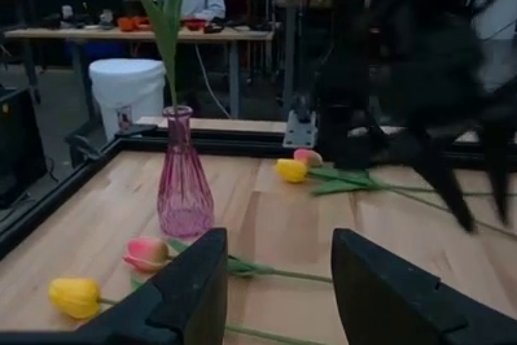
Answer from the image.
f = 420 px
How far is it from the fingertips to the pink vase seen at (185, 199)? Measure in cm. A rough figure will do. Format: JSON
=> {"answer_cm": 38}
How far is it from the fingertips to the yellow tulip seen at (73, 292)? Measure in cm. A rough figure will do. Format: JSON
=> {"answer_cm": 32}
